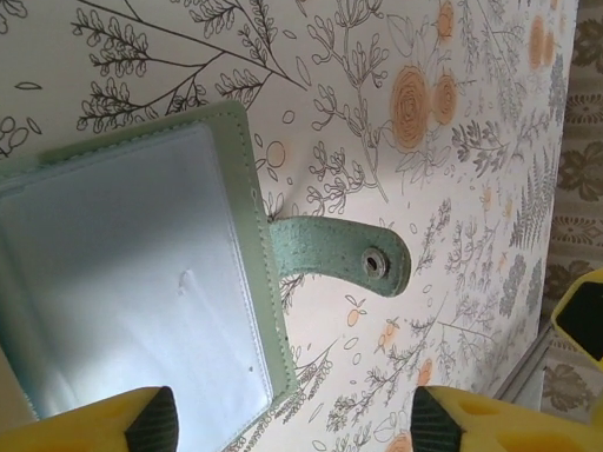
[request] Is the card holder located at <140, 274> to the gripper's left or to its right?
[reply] left
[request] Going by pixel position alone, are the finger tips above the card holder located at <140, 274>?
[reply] no
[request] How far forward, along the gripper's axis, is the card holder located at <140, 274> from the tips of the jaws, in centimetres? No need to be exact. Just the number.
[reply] 3
